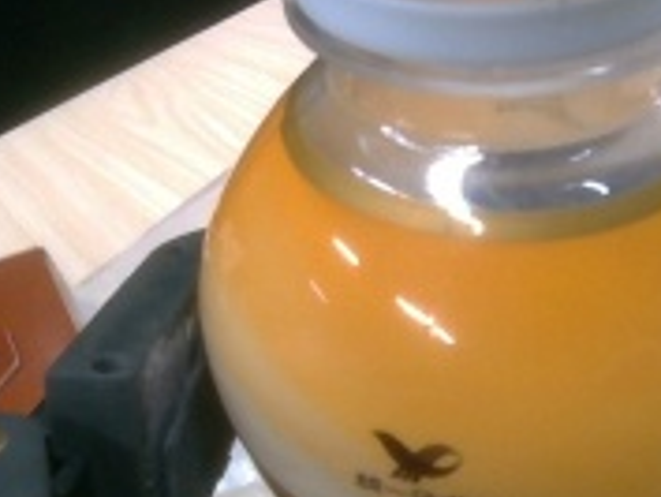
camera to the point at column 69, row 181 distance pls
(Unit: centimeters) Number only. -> 51.9
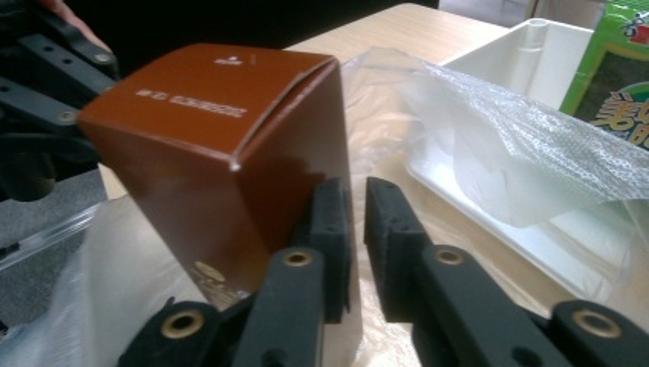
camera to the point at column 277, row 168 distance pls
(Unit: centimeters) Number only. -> 8.1
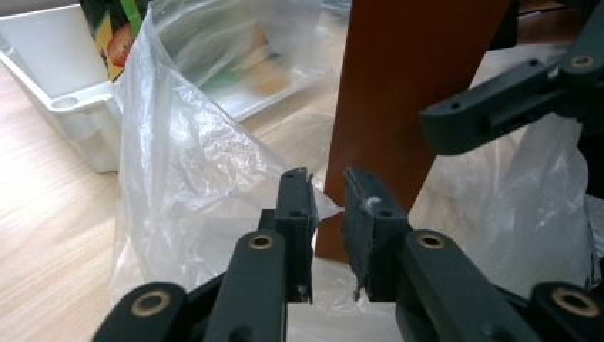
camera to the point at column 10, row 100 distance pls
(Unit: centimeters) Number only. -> 33.0
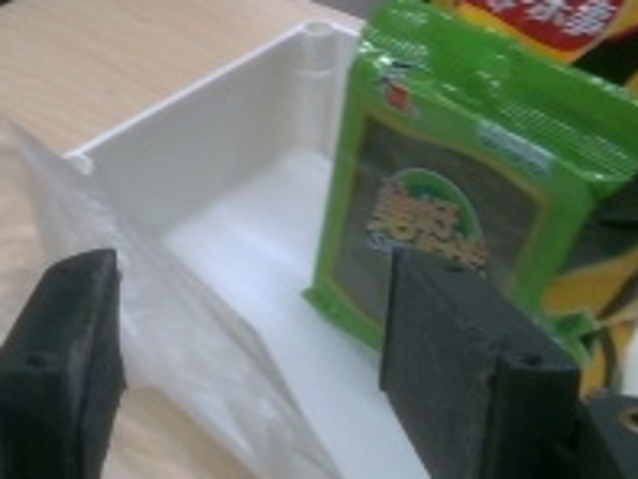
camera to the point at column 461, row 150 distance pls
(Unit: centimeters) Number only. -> 26.5
